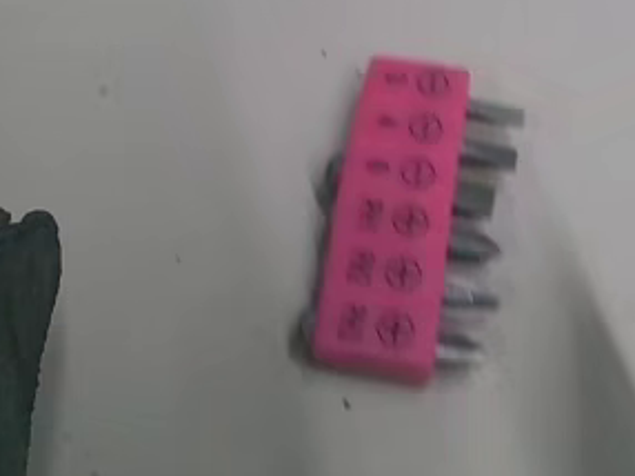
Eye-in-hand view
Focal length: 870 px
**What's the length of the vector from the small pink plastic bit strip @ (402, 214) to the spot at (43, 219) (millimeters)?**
Somewhere around 47 millimeters.

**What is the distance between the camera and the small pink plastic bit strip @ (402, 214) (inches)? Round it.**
It's roughly 5 inches from the lens.

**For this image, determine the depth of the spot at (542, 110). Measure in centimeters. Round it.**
Around 13 centimeters.

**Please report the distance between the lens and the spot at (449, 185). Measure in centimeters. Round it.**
The spot at (449, 185) sits about 12 centimeters away.

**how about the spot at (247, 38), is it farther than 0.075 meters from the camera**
yes

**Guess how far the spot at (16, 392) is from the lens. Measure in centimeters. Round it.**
9 centimeters from the camera.

